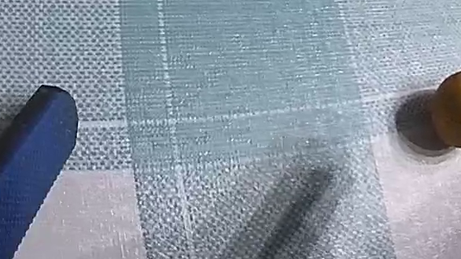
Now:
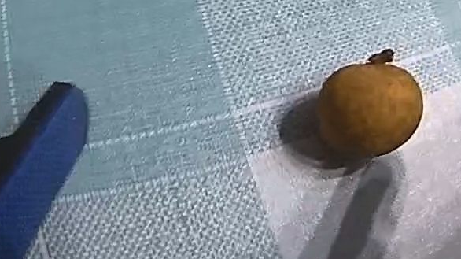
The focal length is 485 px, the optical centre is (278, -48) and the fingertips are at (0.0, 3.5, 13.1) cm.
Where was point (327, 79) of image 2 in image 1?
[445, 80]
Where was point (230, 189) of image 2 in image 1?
[356, 165]
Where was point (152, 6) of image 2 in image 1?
out of view
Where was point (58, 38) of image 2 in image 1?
[211, 12]
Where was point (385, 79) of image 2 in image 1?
out of view
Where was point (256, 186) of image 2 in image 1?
[376, 164]
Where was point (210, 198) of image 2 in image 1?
[339, 171]
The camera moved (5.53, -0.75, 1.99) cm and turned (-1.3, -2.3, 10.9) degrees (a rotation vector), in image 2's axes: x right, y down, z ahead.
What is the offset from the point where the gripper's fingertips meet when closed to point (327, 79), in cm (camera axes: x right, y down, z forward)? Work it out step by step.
Match in image 1: (445, 80)
Lens distortion: too large to triangulate
Depth by eye ≈ 12.9 cm
Right of the camera = (x − centre x) × depth / focal length = (327 − 278) × 12.9 / 485 = 1.3 cm
Down from the camera = (y − centre y) × depth / focal length = (79 − (-48)) × 12.9 / 485 = 3.4 cm
From the fingertips = (right, down, depth) − fingertips = (1.3, 3.4, 12.9) − (0.0, 3.5, 13.1) = (1.3, -0.1, -0.2) cm
If I closed now, would that point be between the fingertips? yes
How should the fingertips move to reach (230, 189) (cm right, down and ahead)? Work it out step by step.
Match in image 1: (356, 165)
Lens distortion: too large to triangulate
Depth by eye ≈ 12.2 cm
Right of the camera ≈ -1.3 cm
Down from the camera ≈ 6.5 cm
From the fingertips = (right, down, depth) − fingertips = (-1.3, 6.5, 12.2) − (0.0, 3.5, 13.1) = (-1.3, 3.0, -0.9) cm
If I closed now, would that point be between the fingertips? no
